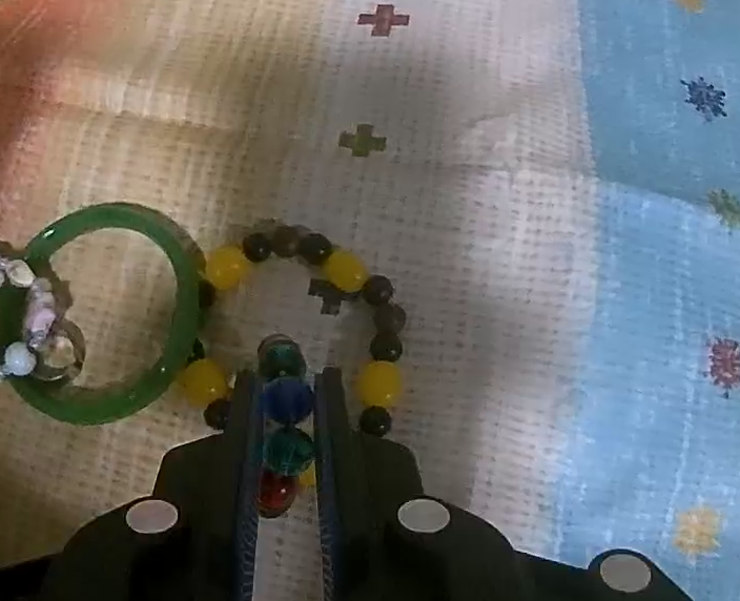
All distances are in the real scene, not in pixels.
Euclidean distance point (703, 181) to point (471, 522):
19.8 cm
point (721, 598) camera range:
18.1 cm
point (40, 381) z-depth:
18.6 cm
